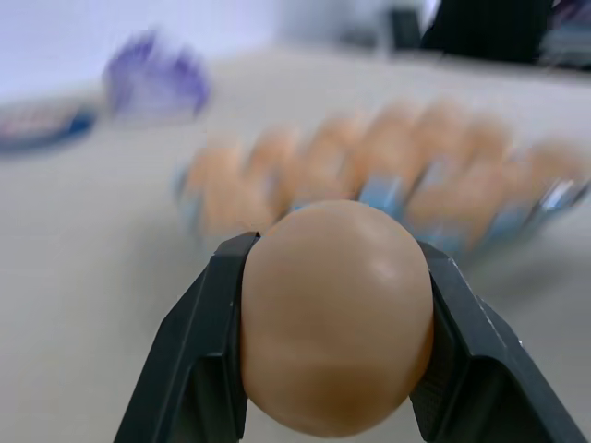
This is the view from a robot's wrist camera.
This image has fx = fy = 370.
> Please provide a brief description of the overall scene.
A dark two-fingered gripper holds a smooth, brown egg above a pale surface. Behind it, out of focus, are rows of similar eggs in a light blue holder. A crumpled-looking purple and white item and a partly visible blue item lie farther back on the left.
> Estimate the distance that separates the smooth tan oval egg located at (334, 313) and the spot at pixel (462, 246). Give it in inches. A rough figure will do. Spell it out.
Six inches.
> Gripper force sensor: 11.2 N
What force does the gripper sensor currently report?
11.2 N
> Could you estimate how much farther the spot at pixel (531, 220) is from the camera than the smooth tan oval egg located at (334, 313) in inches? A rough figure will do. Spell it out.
Five inches.
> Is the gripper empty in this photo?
No
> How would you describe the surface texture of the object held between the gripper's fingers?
Smooth and slightly glossy
